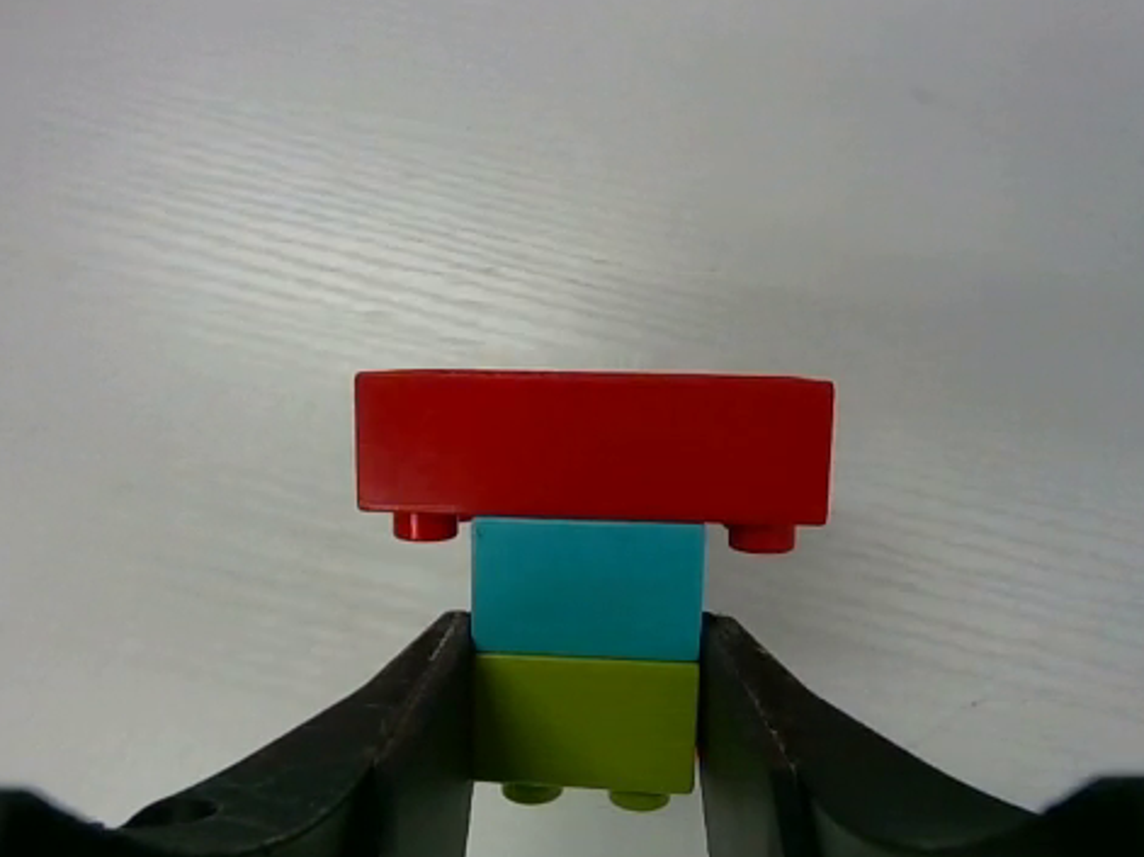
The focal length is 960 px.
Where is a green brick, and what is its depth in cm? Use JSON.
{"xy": [557, 722], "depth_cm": 12.9}
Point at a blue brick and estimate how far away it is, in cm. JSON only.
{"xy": [562, 588], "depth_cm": 12.6}
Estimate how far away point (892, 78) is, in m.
0.21
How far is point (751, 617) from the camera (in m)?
0.20
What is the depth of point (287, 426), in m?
0.21
